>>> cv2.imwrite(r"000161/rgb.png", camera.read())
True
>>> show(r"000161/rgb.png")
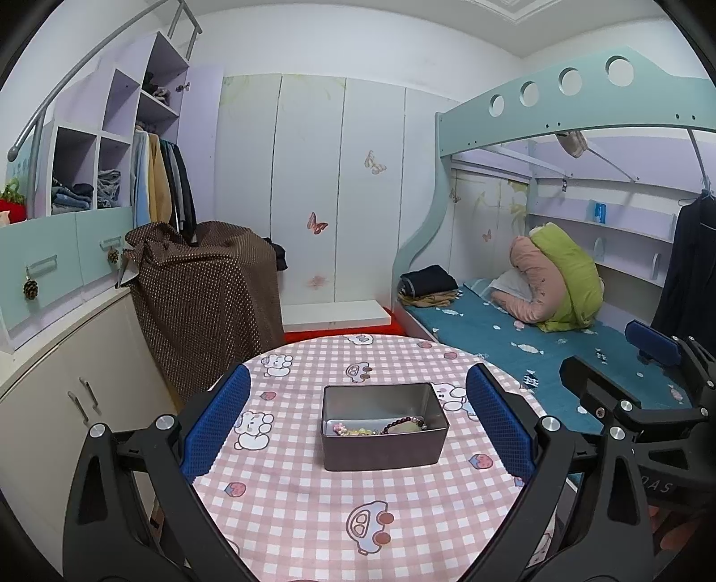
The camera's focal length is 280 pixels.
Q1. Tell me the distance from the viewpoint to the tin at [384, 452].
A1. Approx. 0.3 metres

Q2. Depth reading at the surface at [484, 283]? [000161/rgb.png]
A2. Approx. 1.8 metres

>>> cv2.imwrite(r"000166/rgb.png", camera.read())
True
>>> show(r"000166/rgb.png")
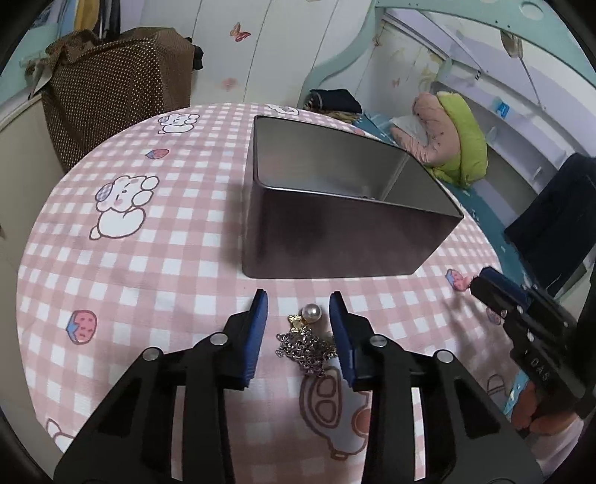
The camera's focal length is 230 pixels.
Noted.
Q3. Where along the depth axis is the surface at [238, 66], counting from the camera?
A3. Approx. 1.1 metres

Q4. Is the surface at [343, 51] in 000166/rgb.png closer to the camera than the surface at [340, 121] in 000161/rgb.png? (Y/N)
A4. Y

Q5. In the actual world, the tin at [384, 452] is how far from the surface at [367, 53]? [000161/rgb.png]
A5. Approx. 2.0 metres

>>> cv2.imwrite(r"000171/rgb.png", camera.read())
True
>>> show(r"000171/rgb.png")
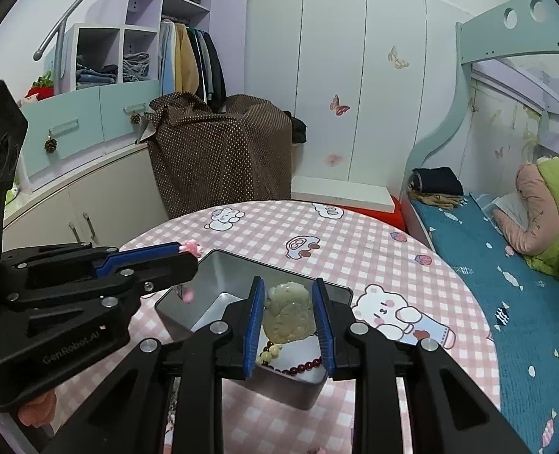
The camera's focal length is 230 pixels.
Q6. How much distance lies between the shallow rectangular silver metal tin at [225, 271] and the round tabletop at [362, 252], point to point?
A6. Approx. 0.2 metres

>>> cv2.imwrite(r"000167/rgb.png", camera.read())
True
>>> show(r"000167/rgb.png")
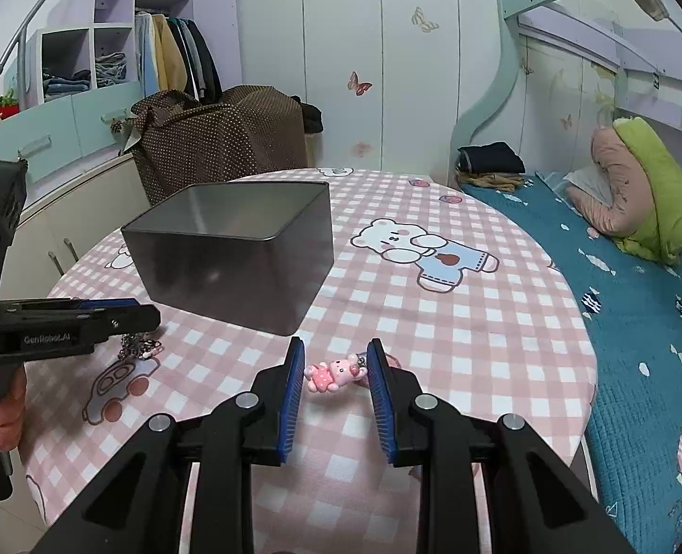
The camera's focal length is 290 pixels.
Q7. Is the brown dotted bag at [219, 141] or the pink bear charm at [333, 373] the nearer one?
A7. The pink bear charm

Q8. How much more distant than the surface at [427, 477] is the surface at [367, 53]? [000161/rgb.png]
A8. Approx. 1.0 metres

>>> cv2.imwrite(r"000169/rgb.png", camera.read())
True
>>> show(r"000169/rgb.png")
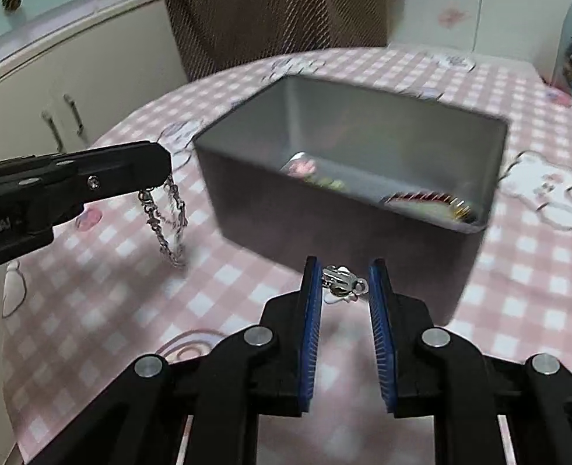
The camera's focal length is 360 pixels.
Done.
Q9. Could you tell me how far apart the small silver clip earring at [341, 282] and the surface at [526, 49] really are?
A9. Approx. 1.5 metres

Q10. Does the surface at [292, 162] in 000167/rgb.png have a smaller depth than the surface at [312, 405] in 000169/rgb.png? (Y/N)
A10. N

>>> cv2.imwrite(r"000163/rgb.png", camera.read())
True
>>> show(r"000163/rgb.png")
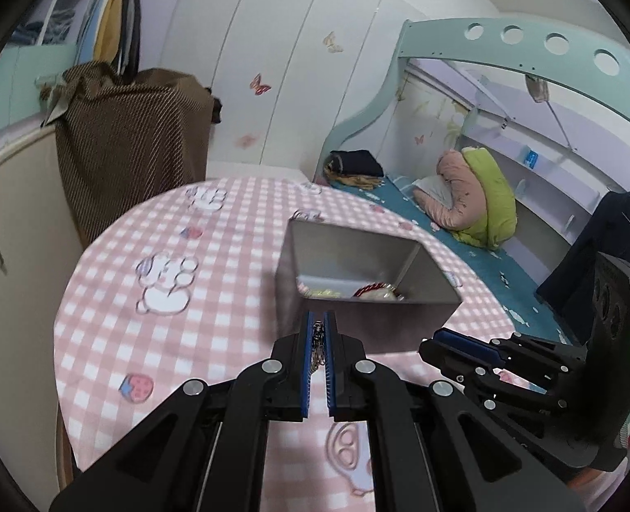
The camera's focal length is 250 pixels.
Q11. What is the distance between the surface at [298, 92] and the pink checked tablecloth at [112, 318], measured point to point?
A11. Approx. 1.5 metres

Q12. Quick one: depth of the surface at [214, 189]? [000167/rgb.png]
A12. Approx. 0.2 metres

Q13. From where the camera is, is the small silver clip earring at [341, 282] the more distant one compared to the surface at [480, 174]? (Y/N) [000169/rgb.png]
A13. N

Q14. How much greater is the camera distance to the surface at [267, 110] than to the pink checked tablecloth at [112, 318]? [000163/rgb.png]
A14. Approx. 1.1 metres

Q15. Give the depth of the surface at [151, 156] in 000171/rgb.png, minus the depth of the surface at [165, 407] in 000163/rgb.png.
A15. 0.8 metres

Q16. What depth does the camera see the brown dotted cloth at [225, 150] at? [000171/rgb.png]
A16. Approx. 0.8 metres

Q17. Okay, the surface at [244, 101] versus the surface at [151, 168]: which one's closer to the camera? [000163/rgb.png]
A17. The surface at [151, 168]

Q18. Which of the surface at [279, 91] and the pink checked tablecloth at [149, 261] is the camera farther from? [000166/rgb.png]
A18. The surface at [279, 91]

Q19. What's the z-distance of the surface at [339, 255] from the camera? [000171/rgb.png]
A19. Approx. 0.3 metres

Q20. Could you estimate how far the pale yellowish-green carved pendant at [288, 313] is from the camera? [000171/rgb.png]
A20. Approx. 0.1 metres

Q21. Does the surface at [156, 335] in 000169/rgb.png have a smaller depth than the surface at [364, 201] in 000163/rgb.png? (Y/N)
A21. Y

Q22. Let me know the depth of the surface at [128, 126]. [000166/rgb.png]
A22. Approx. 0.5 metres

